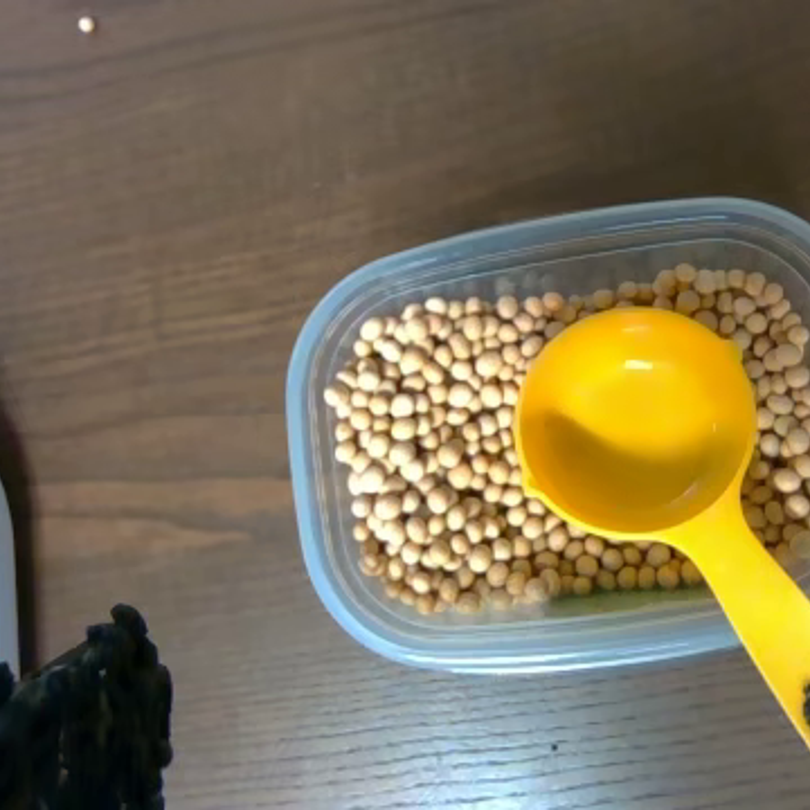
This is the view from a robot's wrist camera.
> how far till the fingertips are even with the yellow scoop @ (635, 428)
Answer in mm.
119 millimeters
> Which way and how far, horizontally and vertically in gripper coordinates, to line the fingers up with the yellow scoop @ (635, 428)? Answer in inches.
1.5 inches to the right; 1.0 inches down
